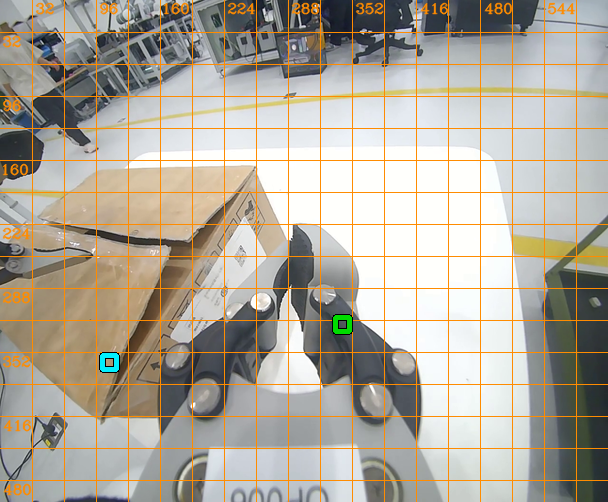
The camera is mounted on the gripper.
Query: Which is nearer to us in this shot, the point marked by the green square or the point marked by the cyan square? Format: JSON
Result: {"result": "point marked by the green square"}
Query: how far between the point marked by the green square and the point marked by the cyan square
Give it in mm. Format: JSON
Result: {"result_mm": 165}
